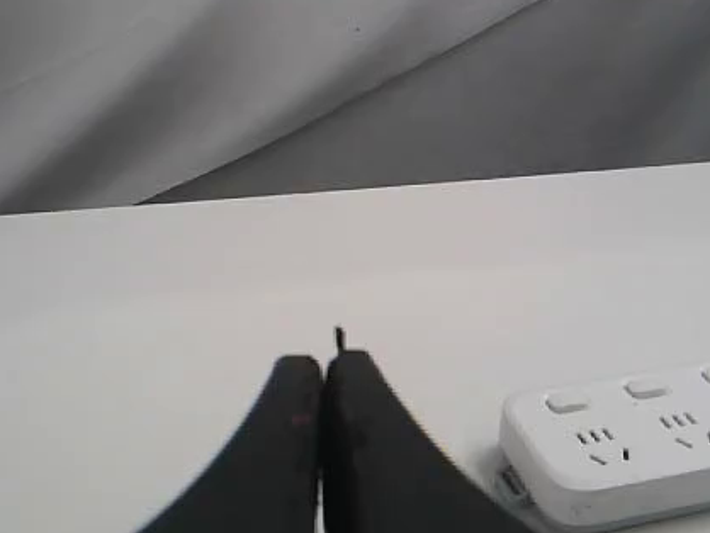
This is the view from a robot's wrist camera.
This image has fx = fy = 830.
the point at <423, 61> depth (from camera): 0.993 meters
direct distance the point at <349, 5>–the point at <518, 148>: 0.304 meters
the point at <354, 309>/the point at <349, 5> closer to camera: the point at <354, 309>
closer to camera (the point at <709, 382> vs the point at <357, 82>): the point at <709, 382>
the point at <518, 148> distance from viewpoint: 1.088 meters
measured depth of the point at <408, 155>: 1.048 meters
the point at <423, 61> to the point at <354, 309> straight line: 0.535 meters
